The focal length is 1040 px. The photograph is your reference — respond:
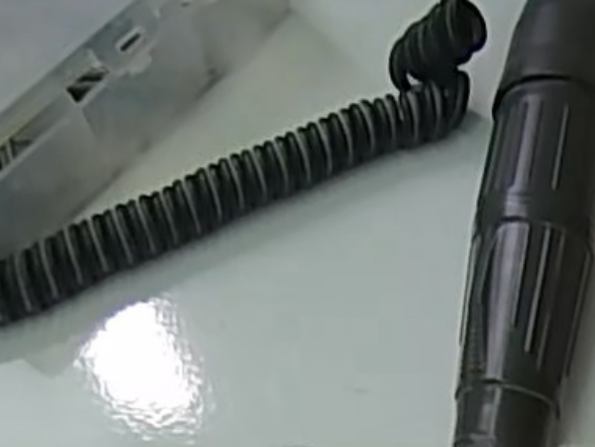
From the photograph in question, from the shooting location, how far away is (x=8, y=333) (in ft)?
0.798

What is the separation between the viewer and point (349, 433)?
21.6 cm

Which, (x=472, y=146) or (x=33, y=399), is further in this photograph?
(x=472, y=146)

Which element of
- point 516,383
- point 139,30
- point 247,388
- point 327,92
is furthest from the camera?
point 327,92

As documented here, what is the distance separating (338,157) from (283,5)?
0.208 ft

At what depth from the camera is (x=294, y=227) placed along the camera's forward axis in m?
0.251

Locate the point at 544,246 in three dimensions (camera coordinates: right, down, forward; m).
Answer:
(0.050, 0.004, 0.207)

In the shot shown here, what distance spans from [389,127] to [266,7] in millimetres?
61

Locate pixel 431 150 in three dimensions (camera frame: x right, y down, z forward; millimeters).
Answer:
(33, -18, 260)

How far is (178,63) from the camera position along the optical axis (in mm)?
279

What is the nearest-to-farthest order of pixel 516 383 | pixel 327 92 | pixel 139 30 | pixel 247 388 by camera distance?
1. pixel 516 383
2. pixel 247 388
3. pixel 139 30
4. pixel 327 92

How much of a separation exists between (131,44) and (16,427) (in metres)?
0.090

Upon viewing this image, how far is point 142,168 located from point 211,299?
1.94 inches

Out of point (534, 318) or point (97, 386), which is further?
point (97, 386)

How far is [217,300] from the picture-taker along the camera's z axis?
9.46 inches

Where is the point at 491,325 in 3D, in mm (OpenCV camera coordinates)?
(37, 20, 199)

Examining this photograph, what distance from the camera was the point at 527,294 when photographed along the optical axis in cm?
20.1

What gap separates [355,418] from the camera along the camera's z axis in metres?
0.217

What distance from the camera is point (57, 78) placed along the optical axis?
0.799 ft

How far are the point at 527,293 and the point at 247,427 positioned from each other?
0.065 metres

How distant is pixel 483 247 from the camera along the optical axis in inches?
8.27

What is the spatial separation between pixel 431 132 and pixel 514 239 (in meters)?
0.058

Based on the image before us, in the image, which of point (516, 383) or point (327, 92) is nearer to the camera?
point (516, 383)
